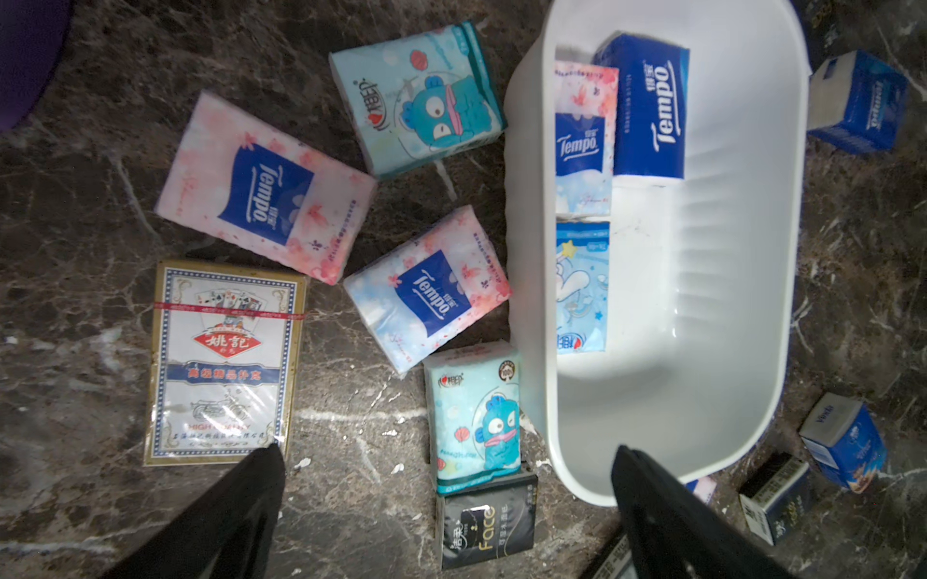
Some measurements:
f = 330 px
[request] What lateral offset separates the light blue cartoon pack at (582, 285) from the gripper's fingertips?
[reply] Right 0.072 m.
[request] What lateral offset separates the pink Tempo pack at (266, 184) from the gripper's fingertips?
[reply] Left 0.079 m.
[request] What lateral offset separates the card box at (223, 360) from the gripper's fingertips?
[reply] Left 0.106 m.
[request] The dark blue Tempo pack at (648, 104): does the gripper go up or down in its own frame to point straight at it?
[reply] Up.
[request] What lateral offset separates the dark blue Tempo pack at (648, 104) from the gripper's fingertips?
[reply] Right 0.108 m.
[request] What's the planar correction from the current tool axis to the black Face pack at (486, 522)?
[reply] Right 0.019 m; down 0.121 m.
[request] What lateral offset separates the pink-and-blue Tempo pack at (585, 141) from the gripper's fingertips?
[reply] Right 0.069 m.
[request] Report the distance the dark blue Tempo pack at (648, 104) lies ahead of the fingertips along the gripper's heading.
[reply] 0.141 m.
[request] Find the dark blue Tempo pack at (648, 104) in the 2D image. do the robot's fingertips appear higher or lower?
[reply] Lower.
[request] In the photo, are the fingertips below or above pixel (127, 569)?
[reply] Above.
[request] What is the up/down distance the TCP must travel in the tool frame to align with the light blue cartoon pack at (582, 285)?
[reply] Up 0.003 m.
